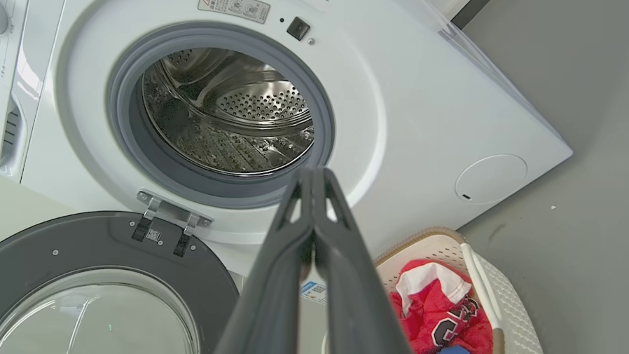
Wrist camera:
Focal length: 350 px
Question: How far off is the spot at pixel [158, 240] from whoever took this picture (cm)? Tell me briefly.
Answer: In this image, the depth of the spot at pixel [158, 240] is roughly 60.0cm.

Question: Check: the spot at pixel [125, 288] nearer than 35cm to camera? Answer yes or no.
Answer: No.

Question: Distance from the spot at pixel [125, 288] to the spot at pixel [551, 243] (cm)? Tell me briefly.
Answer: The distance from the spot at pixel [551, 243] to the spot at pixel [125, 288] is 66.8cm.

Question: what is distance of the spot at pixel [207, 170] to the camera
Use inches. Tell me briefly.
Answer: From the viewpoint of this photo, the spot at pixel [207, 170] is 26.2in away.

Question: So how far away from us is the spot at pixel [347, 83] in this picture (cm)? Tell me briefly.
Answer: The spot at pixel [347, 83] appears at a camera distance of 46.7cm.

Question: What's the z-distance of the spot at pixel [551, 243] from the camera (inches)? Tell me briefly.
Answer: Relative to the camera, the spot at pixel [551, 243] sits at a depth of 21.4in.

